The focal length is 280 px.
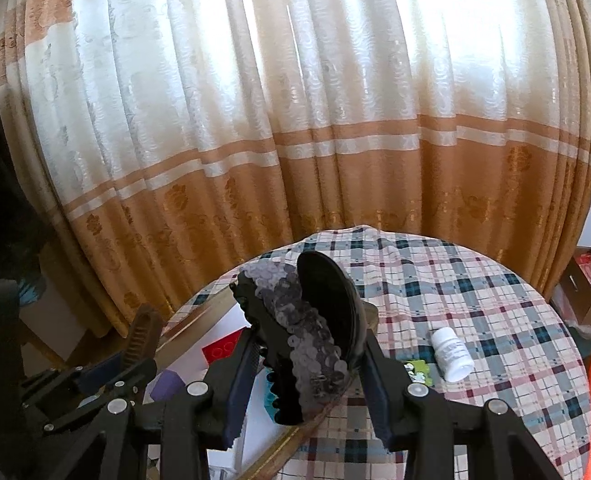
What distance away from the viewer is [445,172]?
0.563m

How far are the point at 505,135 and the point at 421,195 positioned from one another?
30.8 cm

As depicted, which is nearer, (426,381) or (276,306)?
(276,306)

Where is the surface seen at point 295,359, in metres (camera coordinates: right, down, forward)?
(0.000, 0.044, 0.096)

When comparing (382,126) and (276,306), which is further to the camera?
(382,126)

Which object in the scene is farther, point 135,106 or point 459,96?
point 135,106

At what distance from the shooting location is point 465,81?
0.497 m

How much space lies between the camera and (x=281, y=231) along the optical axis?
2.340 feet

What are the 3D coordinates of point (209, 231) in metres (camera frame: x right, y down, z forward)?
(-0.264, -0.030, 0.833)

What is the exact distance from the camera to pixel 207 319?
13.80 inches

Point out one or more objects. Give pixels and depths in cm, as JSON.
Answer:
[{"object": "black sequined hair clip", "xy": [302, 340], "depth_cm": 10.0}, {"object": "white bottle", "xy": [452, 352], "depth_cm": 23.2}]

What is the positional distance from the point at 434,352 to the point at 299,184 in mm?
484

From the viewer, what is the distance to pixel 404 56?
1.407 ft

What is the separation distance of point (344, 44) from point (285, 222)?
448mm

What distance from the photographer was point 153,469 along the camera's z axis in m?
0.180

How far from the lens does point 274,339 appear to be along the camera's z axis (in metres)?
0.101

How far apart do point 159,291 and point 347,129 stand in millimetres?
912

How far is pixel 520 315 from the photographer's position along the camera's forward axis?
263mm
